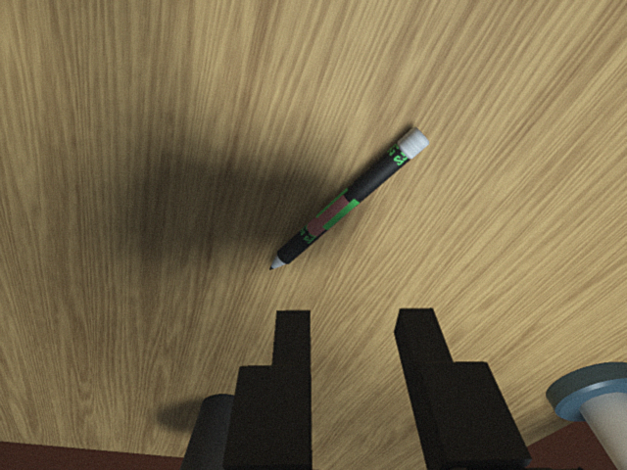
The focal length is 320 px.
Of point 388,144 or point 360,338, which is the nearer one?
point 388,144

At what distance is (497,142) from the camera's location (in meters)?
0.177

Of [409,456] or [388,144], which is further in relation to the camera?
[409,456]

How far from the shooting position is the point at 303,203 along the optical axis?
196 millimetres

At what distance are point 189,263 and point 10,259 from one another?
0.116 meters

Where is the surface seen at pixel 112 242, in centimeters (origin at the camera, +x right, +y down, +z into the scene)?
(-13.0, 0.5, 20.9)

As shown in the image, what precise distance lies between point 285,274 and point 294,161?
0.288 ft

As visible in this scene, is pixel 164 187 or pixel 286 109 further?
pixel 164 187

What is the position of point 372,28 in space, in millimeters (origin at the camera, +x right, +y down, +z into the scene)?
(26, -90, 143)

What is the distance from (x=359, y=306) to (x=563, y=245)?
0.149 m

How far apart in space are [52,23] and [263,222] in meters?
0.132

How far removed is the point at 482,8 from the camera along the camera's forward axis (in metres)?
0.139

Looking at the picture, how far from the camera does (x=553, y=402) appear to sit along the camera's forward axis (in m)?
0.345

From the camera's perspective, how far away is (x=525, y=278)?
0.244 metres

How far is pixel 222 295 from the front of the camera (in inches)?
9.57

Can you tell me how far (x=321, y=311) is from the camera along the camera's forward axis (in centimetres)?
25.9

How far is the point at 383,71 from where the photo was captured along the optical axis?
0.153 metres
